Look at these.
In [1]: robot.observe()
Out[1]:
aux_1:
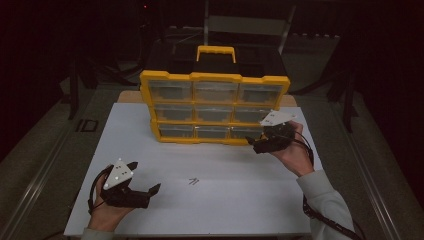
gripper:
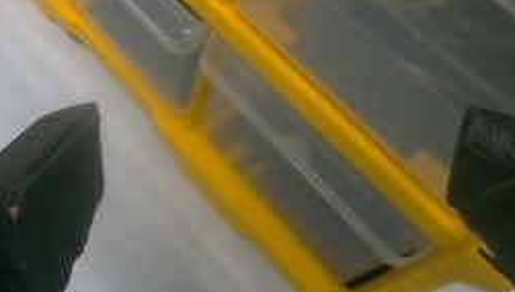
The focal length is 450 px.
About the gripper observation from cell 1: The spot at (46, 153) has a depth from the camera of 7.3 centimetres.
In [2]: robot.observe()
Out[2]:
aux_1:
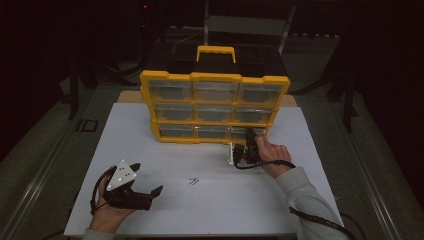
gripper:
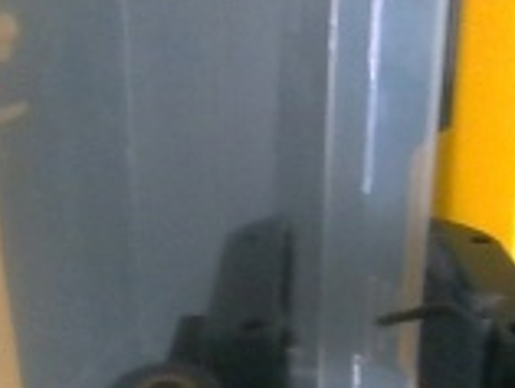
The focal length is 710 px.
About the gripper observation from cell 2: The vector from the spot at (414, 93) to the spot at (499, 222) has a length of 2.1 centimetres.
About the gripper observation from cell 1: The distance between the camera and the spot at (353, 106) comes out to 15.8 centimetres.
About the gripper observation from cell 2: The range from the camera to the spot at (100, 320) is 12.4 centimetres.
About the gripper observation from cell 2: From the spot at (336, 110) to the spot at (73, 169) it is 4.4 centimetres.
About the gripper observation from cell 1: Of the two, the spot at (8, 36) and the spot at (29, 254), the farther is the spot at (8, 36).
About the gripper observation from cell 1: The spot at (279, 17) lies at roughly 16.0 centimetres from the camera.
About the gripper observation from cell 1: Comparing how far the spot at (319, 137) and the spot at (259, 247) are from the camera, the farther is the spot at (259, 247).
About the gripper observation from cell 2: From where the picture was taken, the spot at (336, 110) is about 9.9 centimetres away.
